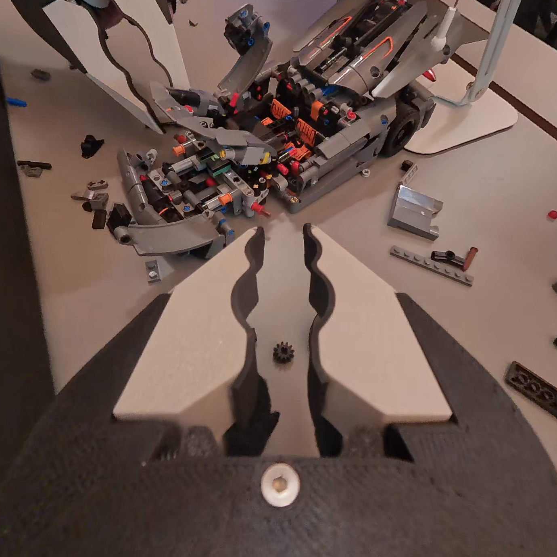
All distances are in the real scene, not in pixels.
how far away is the point at [478, 120] from the point at [96, 125]
Reply in plain English. 39.1cm
I want to know how far the point at [491, 38] is from the point at [236, 269]. Reply in plain English. They're about 33.7cm apart.
Report the depth value at the point at [171, 142]. Reply in plain English. It's roughly 29.4cm from the lens.
camera to the point at [96, 125] distance pls
Reply in plain English. The depth is 29.7cm.
